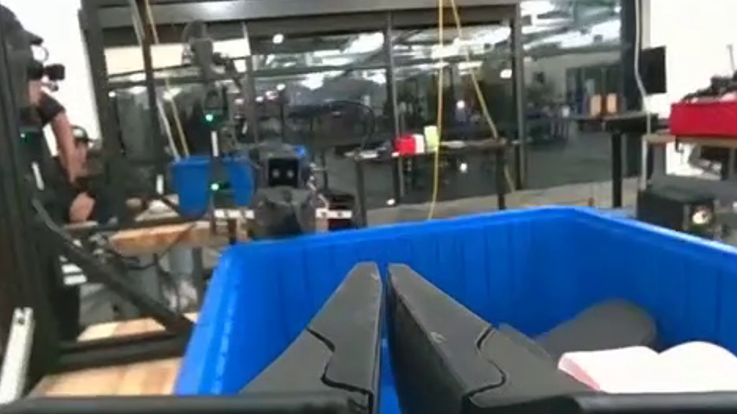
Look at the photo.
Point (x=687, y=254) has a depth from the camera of 46 centimeters.
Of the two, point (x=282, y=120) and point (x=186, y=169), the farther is point (x=282, y=120).
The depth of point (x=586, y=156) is 504 centimeters.
